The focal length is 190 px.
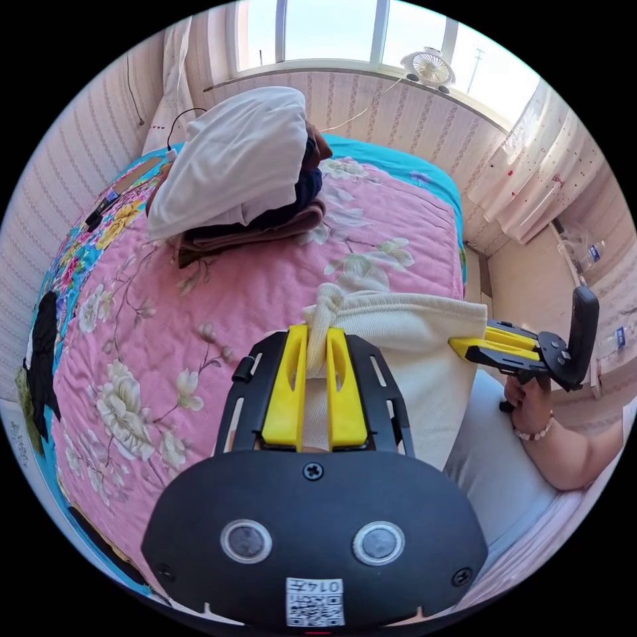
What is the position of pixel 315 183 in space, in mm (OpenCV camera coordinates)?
(-8, -225, 246)

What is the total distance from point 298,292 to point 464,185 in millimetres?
1540

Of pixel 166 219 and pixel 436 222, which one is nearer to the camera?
pixel 166 219

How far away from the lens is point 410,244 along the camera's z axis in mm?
339

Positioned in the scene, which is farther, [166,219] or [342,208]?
[342,208]

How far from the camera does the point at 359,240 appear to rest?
0.333m

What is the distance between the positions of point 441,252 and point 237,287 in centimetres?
41.6

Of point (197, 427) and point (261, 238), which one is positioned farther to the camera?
point (261, 238)

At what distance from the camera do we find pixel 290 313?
10.88 inches

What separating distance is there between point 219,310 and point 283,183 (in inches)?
8.37

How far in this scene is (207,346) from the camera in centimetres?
25.6

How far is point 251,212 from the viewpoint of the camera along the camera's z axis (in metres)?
0.248

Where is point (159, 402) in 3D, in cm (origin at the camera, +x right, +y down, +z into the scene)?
(-26.2, 12.4, 22.1)

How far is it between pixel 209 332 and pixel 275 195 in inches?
8.95

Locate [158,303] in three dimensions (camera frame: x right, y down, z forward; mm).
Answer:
(-311, -43, 279)

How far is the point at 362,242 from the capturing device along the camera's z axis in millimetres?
331

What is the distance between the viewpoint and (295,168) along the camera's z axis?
7.54 inches

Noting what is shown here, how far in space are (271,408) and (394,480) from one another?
53 mm

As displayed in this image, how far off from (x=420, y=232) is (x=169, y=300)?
1.765 ft

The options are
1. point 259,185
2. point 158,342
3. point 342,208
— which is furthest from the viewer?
point 342,208

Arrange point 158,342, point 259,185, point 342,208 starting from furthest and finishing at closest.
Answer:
point 342,208, point 158,342, point 259,185

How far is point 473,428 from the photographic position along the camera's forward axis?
0.772ft

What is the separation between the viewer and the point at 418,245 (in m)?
0.339
